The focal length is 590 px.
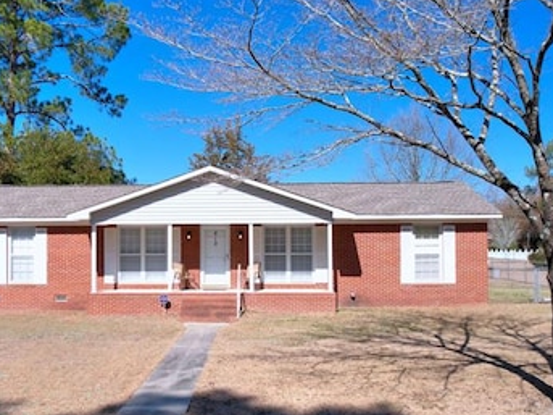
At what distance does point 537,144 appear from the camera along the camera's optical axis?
23.3 feet

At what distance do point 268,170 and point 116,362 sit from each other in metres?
4.23

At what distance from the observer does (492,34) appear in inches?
283

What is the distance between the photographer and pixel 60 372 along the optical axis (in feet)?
28.2

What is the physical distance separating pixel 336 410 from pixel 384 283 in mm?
11227

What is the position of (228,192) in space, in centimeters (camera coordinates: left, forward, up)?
(135, 1625, 39)

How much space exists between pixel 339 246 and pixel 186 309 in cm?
529

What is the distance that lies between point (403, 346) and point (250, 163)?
4.97 metres

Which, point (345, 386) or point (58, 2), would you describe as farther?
point (58, 2)

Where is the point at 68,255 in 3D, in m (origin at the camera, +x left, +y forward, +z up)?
(6.19, 16.96, -1.44)

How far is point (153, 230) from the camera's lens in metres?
17.6

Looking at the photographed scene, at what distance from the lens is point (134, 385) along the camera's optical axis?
7.81 m

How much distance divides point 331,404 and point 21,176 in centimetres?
2366

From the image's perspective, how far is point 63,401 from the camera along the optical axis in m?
6.98

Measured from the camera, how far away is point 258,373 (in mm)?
8569

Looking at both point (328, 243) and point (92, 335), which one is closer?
point (92, 335)

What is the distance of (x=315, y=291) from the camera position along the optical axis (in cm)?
1622

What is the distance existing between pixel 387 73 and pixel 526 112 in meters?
1.63

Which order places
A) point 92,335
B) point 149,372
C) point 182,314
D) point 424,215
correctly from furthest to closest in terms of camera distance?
point 424,215 > point 182,314 > point 92,335 > point 149,372

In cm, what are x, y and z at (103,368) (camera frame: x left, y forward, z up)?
(269, 886, -252)

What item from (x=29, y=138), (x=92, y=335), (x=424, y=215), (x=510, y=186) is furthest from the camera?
(x=29, y=138)

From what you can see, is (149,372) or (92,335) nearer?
(149,372)

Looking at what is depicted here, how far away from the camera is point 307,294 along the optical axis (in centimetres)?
1605
